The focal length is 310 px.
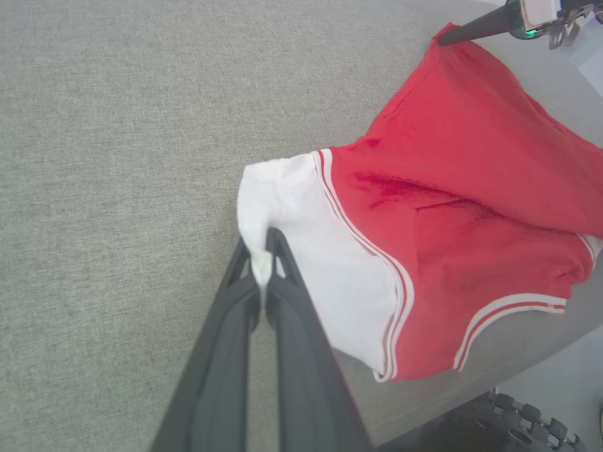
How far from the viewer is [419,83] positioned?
0.324 m

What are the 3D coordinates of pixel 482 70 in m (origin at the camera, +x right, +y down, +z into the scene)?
(0.212, -0.182, 0.368)

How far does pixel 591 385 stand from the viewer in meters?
0.765

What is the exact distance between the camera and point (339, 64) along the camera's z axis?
30.0 cm

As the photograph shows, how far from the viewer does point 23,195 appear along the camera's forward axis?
0.168 m

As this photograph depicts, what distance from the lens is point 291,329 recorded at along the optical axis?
0.070m

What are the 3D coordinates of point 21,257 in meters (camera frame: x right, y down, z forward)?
(-0.158, 0.018, 0.159)

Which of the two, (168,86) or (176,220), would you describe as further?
(168,86)

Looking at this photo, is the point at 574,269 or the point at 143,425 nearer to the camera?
the point at 143,425

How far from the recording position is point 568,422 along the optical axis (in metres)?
0.709

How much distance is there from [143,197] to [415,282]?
0.196m

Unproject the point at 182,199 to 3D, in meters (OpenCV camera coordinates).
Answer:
(-0.079, -0.018, 0.200)

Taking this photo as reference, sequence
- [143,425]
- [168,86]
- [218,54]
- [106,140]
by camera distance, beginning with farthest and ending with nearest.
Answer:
[218,54] > [168,86] > [106,140] > [143,425]

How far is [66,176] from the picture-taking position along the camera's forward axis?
180 mm

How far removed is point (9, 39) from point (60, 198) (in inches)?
5.95

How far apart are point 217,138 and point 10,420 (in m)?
0.203

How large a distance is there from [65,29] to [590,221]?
0.518m

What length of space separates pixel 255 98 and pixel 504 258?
0.813 feet

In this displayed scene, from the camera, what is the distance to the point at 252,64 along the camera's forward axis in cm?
26.4

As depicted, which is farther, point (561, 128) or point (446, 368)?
point (561, 128)

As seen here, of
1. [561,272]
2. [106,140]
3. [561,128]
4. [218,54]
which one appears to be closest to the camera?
[106,140]

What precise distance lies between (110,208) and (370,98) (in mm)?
242

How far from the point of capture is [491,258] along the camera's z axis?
0.269 metres
